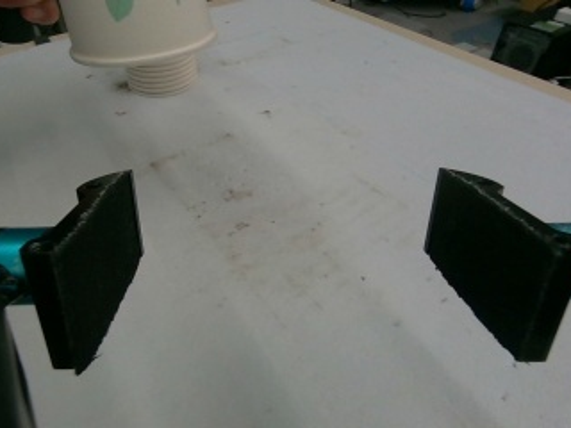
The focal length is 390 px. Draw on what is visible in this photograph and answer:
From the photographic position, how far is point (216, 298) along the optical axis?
0.21 m

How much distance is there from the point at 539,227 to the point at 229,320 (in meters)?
0.16

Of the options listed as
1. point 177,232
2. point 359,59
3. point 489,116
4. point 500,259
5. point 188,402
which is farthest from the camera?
point 359,59

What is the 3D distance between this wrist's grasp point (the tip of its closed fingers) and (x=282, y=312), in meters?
0.11

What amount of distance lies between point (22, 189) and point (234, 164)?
0.524 feet

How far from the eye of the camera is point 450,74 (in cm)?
42.6

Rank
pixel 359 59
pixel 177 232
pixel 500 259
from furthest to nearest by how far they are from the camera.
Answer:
pixel 359 59
pixel 177 232
pixel 500 259

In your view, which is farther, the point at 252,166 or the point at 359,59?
the point at 359,59

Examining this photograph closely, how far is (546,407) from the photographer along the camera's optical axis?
7.26 inches

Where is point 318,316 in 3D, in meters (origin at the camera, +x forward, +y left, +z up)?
(0.210, -0.017, -0.055)

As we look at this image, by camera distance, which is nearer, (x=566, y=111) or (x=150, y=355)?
(x=150, y=355)

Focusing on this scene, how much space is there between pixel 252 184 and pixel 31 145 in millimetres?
197

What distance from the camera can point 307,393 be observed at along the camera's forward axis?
7.15 inches

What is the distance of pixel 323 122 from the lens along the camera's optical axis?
0.35 m

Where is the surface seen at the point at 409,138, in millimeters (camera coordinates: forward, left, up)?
(336, -103, 64)

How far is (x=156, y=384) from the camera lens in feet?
0.59

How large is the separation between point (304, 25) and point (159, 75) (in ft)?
0.81

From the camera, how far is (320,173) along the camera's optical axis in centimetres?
29.8

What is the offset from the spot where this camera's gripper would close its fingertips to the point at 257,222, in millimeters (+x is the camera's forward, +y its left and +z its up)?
(145, 18, 1)

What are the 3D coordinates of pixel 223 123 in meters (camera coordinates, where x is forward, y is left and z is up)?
(0.342, 0.055, 0.080)

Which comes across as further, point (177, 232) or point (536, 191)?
point (536, 191)

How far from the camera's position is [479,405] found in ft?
0.60

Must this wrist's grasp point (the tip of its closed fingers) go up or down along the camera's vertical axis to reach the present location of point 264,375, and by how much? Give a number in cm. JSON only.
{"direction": "down", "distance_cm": 7.1}

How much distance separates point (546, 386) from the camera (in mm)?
191

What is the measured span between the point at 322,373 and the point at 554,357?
11.5 centimetres

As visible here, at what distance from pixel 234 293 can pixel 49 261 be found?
6.25 inches

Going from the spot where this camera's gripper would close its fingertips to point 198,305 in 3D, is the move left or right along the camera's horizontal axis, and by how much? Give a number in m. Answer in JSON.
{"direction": "left", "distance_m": 0.047}
